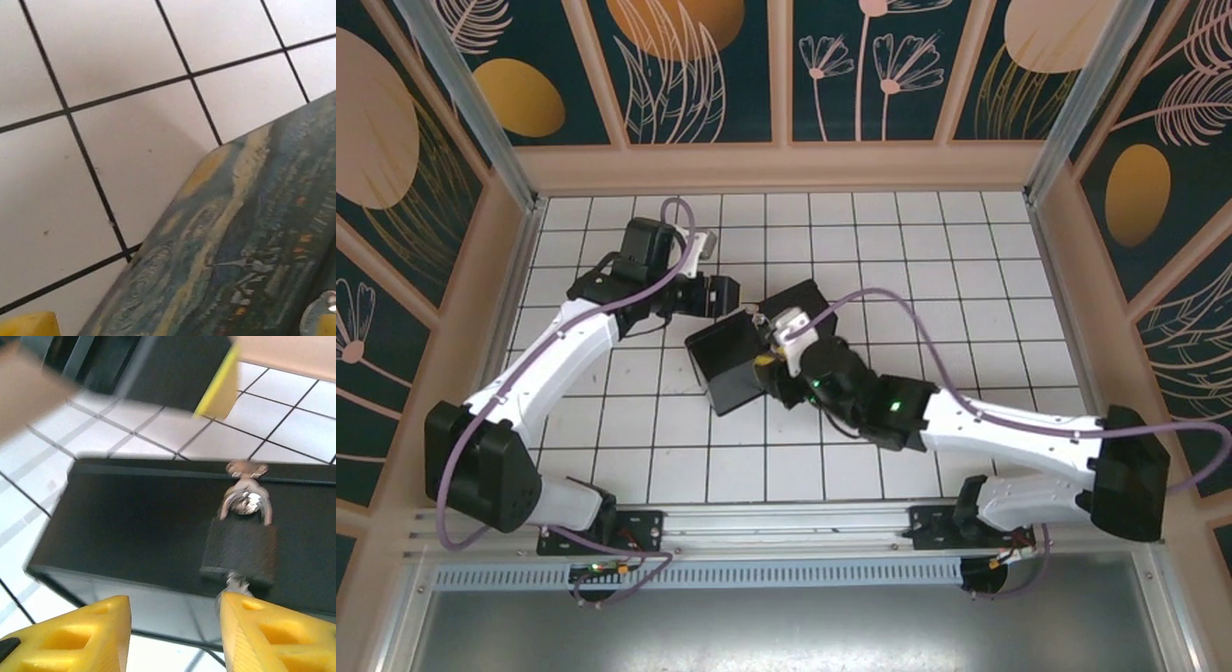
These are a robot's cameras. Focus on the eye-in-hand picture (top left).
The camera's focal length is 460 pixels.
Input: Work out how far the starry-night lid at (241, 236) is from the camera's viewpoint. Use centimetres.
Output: 18.2
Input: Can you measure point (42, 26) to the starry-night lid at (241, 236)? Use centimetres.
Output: 20.8
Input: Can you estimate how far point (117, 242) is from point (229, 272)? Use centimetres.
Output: 13.5
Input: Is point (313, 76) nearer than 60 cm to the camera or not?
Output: Yep.
